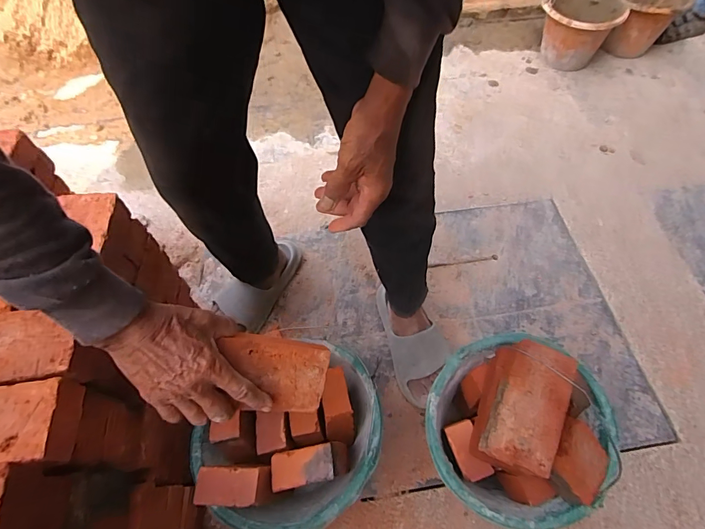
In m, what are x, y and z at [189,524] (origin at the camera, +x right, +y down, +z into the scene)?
(-0.254, 0.408, 0.607)

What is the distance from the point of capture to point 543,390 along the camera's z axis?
1.626ft

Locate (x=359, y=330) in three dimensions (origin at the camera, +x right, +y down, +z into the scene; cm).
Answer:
(1.6, 14.3, 82.9)

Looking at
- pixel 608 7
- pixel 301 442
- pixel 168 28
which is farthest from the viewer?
pixel 608 7

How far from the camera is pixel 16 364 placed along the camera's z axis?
1.322 ft

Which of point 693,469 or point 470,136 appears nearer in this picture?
point 693,469

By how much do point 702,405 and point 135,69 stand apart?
1.046m

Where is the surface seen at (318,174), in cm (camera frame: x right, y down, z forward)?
(-9.1, -24.3, 107.3)

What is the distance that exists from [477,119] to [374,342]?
2.541ft

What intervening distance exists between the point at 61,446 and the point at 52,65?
54.87 inches

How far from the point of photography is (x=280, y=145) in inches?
44.20

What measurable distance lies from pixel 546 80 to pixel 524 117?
19.0cm

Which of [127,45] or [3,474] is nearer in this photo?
[3,474]

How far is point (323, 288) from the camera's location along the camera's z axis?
0.886 meters

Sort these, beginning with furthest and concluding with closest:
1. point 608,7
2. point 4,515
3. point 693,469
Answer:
point 608,7
point 693,469
point 4,515

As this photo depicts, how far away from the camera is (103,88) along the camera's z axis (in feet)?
4.127

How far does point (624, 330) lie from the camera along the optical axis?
789 mm

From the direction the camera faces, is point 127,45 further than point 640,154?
No

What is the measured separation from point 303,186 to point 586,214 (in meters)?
0.733

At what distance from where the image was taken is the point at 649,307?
2.658ft

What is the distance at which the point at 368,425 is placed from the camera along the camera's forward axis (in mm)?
580

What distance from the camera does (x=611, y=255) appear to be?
0.893 m

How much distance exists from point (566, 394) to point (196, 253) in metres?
0.807
